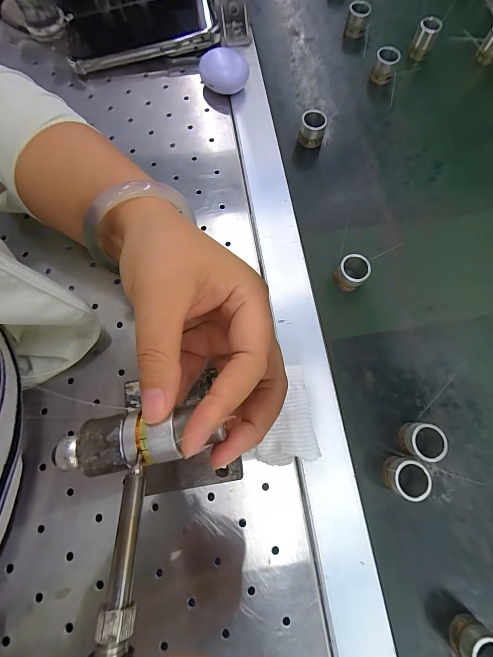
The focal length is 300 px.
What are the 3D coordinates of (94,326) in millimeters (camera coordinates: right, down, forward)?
(-114, -4, 236)

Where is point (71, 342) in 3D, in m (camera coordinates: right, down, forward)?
(-0.131, 0.009, 0.237)

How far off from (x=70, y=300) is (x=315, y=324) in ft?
0.600

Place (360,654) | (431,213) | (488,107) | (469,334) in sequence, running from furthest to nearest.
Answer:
(488,107) → (431,213) → (469,334) → (360,654)

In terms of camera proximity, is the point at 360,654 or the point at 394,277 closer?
the point at 360,654

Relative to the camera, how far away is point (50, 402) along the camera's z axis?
0.246m

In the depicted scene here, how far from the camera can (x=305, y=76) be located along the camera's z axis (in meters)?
0.323

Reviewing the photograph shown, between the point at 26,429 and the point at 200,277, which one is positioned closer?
the point at 200,277

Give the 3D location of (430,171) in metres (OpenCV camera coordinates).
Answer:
(0.189, -0.163, 0.293)

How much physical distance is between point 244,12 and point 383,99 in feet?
0.578

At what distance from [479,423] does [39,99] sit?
41.1 centimetres

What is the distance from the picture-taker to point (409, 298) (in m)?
0.265

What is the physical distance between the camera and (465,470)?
0.228m

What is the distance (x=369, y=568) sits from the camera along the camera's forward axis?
0.209m

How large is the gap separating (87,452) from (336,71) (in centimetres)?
43.4

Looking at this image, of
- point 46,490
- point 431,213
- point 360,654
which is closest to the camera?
point 360,654

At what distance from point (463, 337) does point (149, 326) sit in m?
0.259

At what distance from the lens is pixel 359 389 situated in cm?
24.4

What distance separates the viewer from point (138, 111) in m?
0.312

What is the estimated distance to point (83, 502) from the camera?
0.231 meters

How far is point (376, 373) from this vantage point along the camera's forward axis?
24.7 centimetres

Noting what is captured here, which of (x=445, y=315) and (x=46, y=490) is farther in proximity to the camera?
(x=445, y=315)

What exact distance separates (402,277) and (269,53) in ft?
0.976
